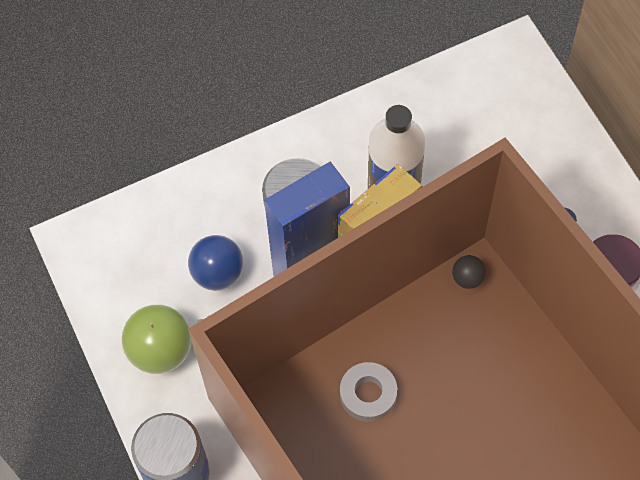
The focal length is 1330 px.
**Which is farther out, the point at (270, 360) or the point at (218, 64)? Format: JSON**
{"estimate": "point at (218, 64)"}

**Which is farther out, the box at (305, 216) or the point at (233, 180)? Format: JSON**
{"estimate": "point at (233, 180)"}

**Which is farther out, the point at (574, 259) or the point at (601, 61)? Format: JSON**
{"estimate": "point at (601, 61)"}

